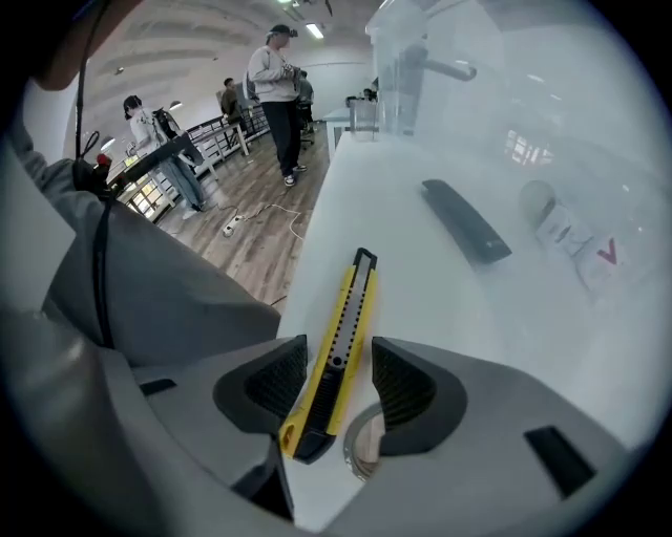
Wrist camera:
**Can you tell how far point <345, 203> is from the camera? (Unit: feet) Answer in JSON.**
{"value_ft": 0.7}

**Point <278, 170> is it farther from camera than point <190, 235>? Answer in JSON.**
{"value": true}

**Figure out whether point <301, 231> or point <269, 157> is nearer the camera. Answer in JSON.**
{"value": "point <301, 231>"}

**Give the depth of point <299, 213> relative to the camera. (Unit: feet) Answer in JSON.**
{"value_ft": 4.3}

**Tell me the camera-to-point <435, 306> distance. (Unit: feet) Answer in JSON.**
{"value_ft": 0.4}

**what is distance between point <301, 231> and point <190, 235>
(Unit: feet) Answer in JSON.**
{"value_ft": 4.0}

